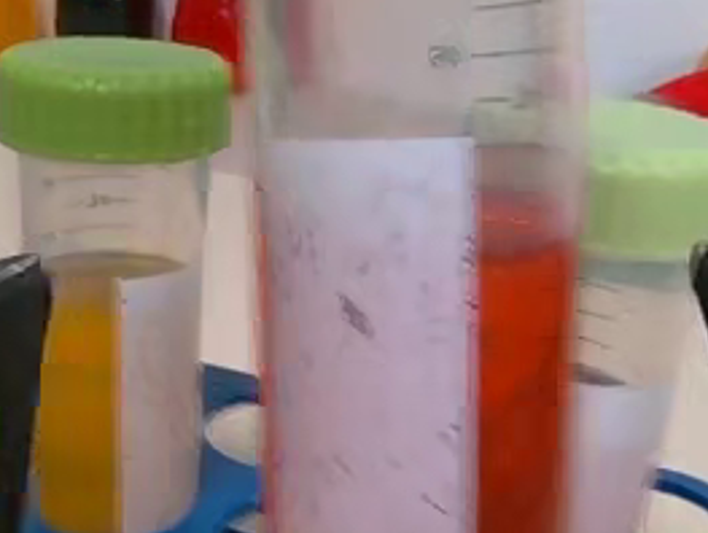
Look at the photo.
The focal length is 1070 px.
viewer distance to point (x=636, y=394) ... 14.5 centimetres
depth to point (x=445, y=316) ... 8.7 centimetres
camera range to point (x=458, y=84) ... 9.2 centimetres
